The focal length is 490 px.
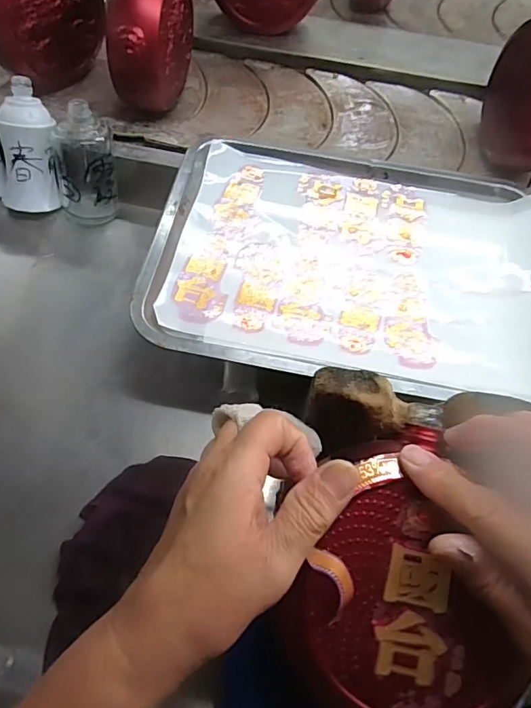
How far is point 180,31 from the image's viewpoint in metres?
0.496

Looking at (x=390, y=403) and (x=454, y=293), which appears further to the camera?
(x=454, y=293)

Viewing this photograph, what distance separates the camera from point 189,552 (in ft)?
0.691

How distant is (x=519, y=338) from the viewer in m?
0.402

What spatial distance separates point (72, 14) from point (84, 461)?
1.549 ft

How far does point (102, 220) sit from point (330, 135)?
27.7cm

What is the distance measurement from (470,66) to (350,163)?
0.849ft

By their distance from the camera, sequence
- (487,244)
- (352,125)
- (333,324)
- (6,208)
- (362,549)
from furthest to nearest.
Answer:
1. (352,125)
2. (6,208)
3. (487,244)
4. (333,324)
5. (362,549)

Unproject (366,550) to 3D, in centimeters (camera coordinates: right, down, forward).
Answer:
(4.8, 9.5, 24.3)

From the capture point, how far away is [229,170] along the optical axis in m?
0.472

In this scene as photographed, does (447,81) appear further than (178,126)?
Yes

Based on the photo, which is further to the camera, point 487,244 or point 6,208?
point 6,208

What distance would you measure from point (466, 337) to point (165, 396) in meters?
0.292

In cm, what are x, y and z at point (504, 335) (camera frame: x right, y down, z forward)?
(19.2, -1.5, 40.4)

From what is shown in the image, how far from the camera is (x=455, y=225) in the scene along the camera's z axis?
464 millimetres

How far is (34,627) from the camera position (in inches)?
12.52

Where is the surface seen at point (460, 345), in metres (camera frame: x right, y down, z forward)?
(0.156, -0.007, 0.403)

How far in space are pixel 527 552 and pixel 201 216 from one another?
353 mm

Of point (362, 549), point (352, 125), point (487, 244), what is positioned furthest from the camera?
point (352, 125)

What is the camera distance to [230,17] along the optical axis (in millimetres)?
595

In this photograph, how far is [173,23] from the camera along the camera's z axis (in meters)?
0.471

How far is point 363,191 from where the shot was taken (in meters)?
0.478

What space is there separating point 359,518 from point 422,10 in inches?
30.01
